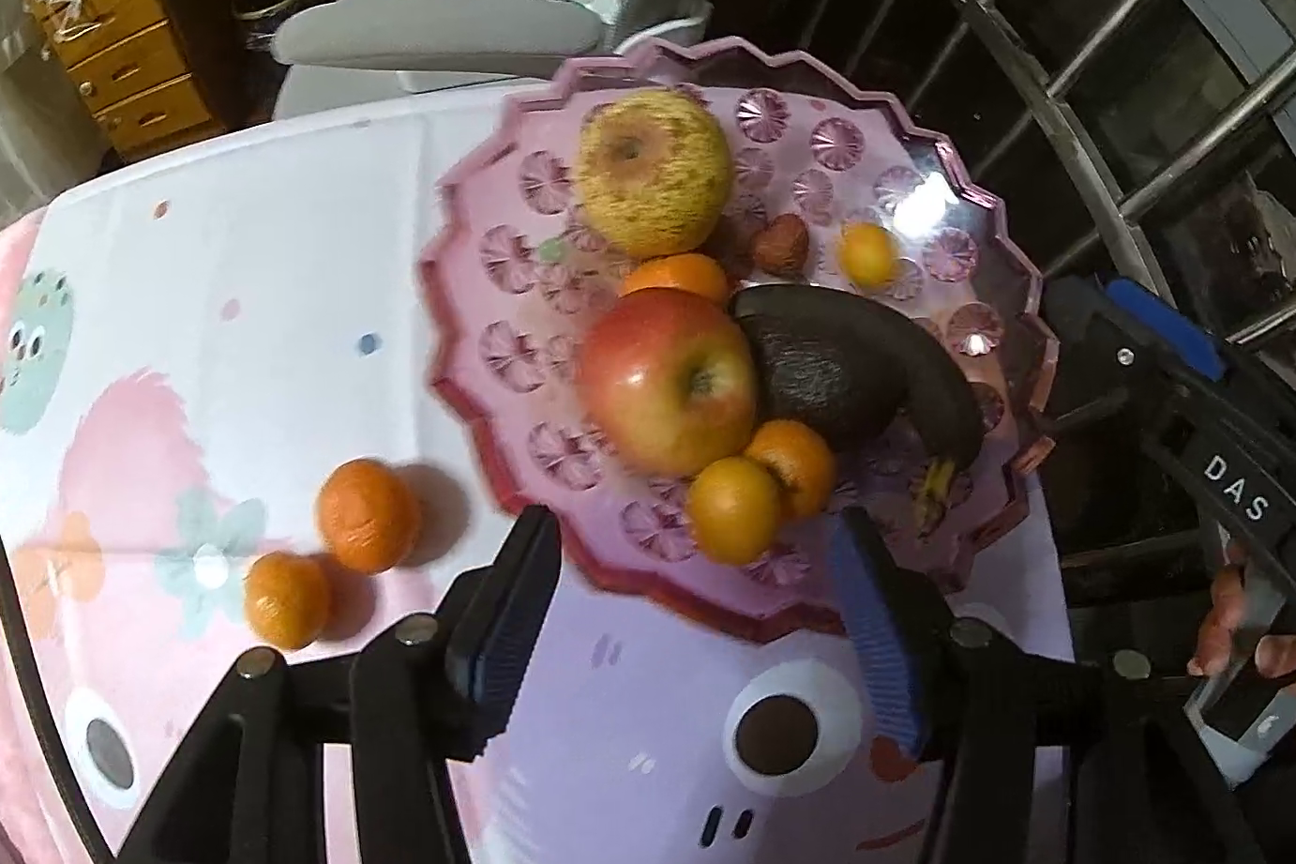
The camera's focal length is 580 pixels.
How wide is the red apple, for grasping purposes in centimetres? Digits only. 6.1
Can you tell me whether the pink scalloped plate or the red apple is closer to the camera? red apple
